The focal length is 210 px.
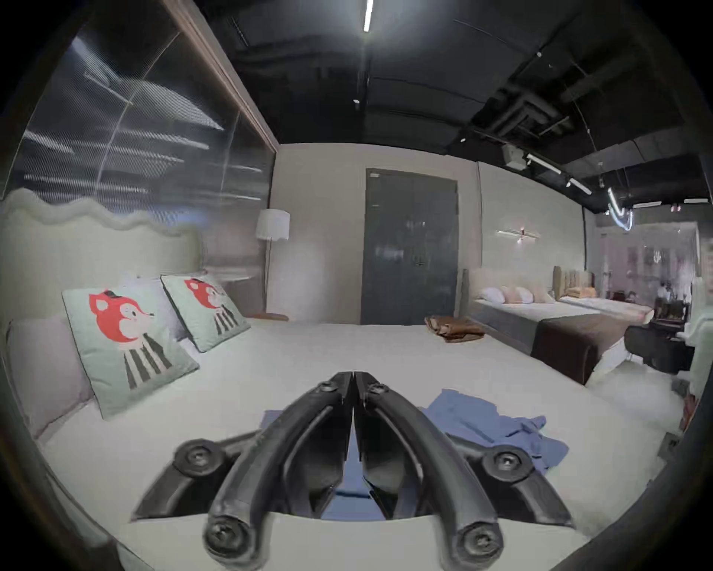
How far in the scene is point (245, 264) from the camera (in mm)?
2168

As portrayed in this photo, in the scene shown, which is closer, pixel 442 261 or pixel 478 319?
pixel 478 319

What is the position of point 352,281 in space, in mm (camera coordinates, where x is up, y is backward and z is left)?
(52, -2883, 56)

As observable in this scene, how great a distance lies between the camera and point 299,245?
9.163 ft

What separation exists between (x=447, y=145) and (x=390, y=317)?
8.946 ft

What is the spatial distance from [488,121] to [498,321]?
3.308 m

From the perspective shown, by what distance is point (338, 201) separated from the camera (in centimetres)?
278.3

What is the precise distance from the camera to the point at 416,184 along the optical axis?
9.244 feet

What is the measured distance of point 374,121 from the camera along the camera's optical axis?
2216 mm

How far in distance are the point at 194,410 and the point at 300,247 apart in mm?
2590

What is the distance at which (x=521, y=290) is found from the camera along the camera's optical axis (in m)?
2.536

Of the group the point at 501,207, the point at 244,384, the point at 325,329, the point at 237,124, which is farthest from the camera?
the point at 501,207

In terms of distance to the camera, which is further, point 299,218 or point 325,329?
point 299,218

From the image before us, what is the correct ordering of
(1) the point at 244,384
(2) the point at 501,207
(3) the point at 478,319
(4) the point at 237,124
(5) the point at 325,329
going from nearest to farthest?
(1) the point at 244,384
(5) the point at 325,329
(4) the point at 237,124
(3) the point at 478,319
(2) the point at 501,207

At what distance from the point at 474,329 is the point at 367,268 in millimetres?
1960

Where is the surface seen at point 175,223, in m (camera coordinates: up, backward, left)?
(0.396, -1.004, 1.176)

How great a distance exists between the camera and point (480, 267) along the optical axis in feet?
9.737

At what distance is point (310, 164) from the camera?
2.721 metres

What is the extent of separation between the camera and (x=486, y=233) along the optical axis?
2.924 metres

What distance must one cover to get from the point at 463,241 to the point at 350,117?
2.623 m

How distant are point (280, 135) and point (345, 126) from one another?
1042mm

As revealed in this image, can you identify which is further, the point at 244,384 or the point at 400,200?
the point at 400,200

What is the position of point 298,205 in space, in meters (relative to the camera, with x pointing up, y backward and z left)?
(1.118, -2.754, 0.815)
